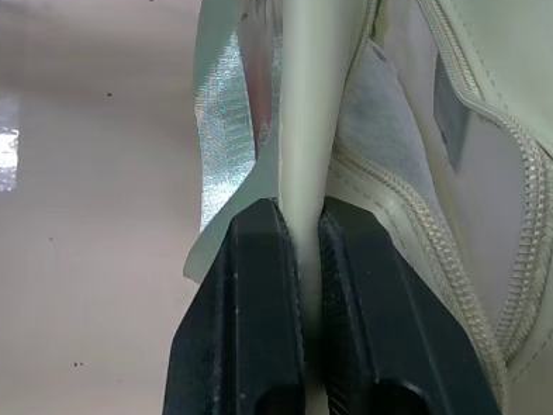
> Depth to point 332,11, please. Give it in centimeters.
9.9 cm
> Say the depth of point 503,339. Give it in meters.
0.093 m
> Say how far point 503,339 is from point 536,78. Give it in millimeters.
57 mm
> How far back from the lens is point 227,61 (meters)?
0.195 m
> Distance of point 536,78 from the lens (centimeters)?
11.7 cm
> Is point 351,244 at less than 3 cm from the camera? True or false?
false
